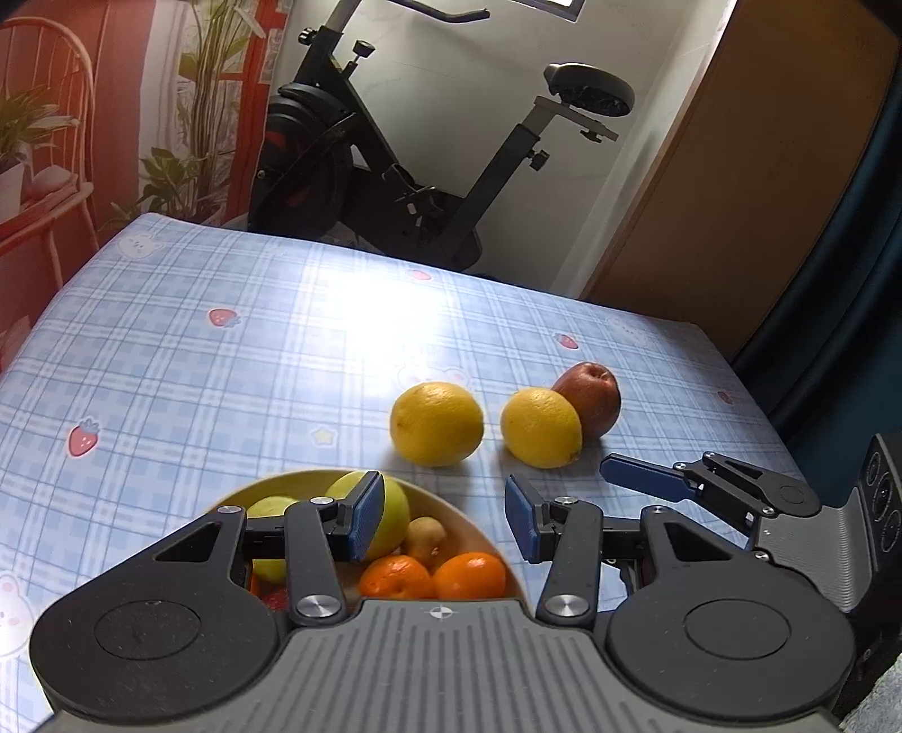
Looking at the lemon, how wide is it? Tell me briefly.
=> 2.1 inches, roughly.
For this image, determine the depth of the exercise bike. Tell me briefly.
=> 27.9 inches from the camera.
How far would I have to move to get from the table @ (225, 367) to the lemon @ (437, 423) in a straight line? Tell me briefly.
=> About 5.9 inches apart.
